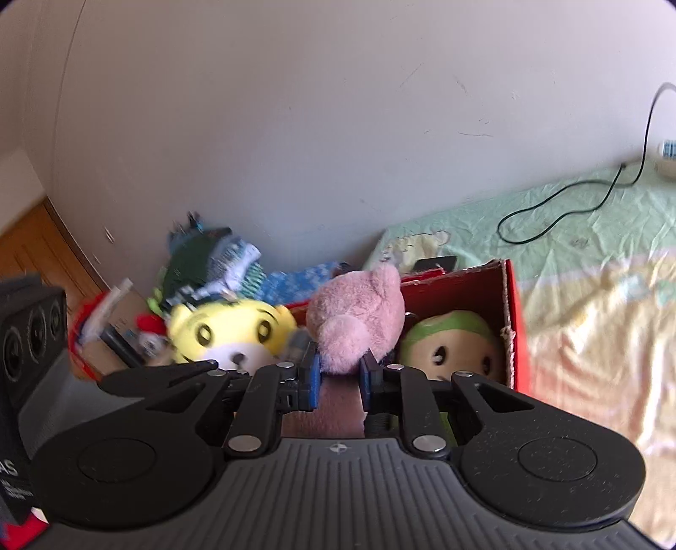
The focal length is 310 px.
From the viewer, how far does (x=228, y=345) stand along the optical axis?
0.251m

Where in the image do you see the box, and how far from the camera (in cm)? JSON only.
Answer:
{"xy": [513, 304], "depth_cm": 16.5}

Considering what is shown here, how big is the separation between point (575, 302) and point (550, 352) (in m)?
0.071

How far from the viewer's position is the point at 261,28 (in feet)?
1.587

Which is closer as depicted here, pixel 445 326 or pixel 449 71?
pixel 445 326

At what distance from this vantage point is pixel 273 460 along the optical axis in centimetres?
5.1

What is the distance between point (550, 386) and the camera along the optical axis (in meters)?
0.222

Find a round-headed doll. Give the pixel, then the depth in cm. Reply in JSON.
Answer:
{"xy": [448, 342], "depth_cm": 19.1}

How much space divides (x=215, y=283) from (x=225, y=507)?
2.345 feet

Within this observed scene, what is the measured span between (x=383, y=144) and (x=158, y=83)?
667 mm

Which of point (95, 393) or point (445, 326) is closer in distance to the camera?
point (95, 393)

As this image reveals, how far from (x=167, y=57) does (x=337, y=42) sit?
49.1cm

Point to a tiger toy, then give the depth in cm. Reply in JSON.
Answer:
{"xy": [228, 334], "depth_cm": 25.5}

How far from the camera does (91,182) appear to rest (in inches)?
45.68

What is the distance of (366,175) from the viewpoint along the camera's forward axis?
630 millimetres

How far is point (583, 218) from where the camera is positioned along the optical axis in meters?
0.351

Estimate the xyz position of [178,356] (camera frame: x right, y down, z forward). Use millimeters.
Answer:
(-142, 72, 244)

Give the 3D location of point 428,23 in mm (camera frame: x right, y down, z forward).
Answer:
(147, -416, 385)

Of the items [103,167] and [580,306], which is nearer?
[580,306]

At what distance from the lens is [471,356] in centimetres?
17.8
